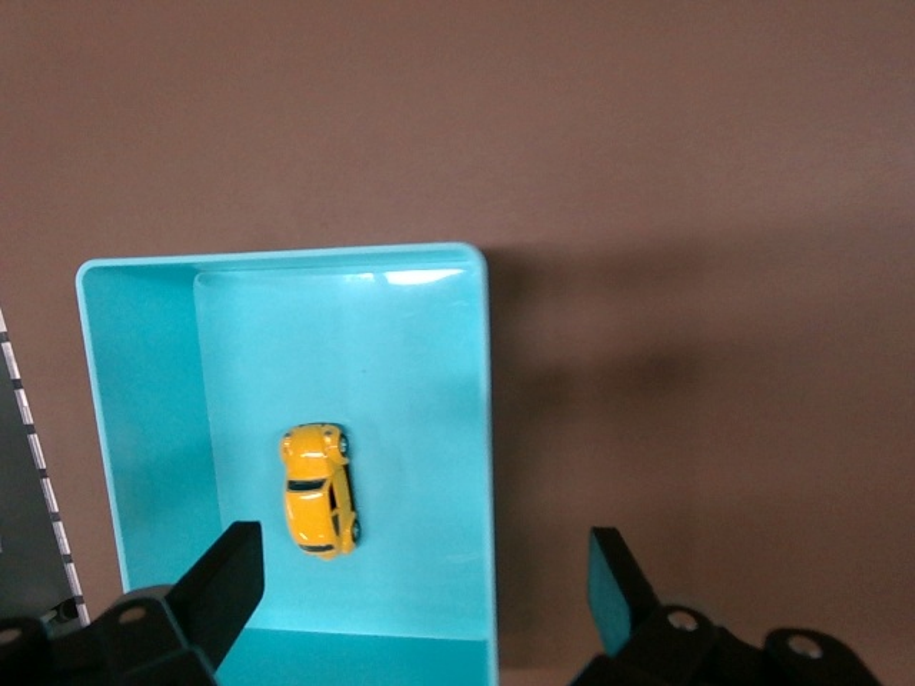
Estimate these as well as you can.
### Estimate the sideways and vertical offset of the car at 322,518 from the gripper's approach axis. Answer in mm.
left 91 millimetres and down 81 millimetres

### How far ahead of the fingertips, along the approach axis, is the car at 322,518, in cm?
22.9 centimetres

